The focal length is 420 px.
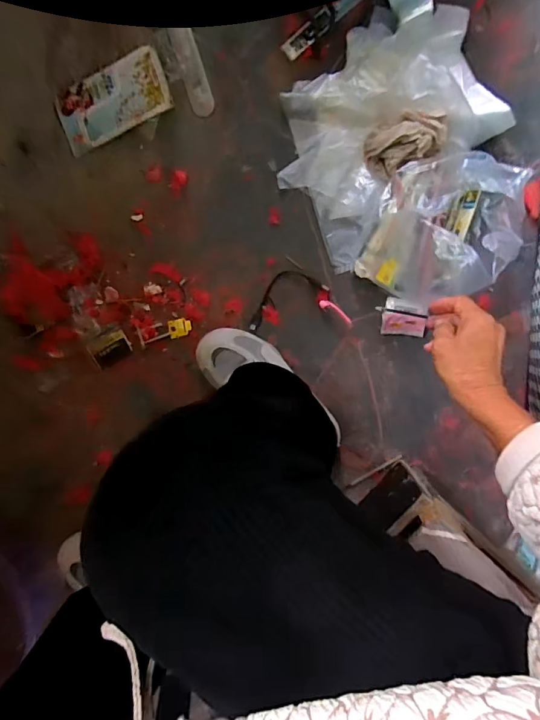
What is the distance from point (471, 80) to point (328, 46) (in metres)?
0.21

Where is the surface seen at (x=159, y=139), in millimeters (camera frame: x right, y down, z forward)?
(-171, -340, 654)

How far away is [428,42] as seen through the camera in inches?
22.85

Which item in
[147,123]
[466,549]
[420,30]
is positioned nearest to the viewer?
[466,549]

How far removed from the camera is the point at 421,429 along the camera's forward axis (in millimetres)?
627

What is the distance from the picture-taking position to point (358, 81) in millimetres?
592

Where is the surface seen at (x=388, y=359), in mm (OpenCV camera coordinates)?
(177, -1, 629)

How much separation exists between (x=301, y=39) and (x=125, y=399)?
605mm

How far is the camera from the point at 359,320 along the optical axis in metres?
0.63

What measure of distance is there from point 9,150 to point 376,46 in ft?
1.93

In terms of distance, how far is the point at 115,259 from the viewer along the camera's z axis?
26.04 inches

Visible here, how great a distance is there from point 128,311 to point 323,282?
30.5 centimetres

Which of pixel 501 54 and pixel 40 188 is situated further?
pixel 40 188

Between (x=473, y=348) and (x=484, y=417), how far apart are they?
0.07 meters

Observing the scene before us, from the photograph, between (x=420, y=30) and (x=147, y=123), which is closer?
(x=420, y=30)

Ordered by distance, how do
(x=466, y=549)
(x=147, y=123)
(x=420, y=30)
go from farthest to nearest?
(x=147, y=123) > (x=420, y=30) > (x=466, y=549)

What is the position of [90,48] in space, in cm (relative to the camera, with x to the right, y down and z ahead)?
(-29.3, -50.8, 69.1)

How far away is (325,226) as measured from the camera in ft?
2.06

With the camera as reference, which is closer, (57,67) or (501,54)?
(501,54)

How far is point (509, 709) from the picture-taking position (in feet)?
0.39

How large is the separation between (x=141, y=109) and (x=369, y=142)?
0.35 metres

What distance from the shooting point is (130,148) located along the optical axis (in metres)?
0.66

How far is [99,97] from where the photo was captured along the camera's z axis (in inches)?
26.03
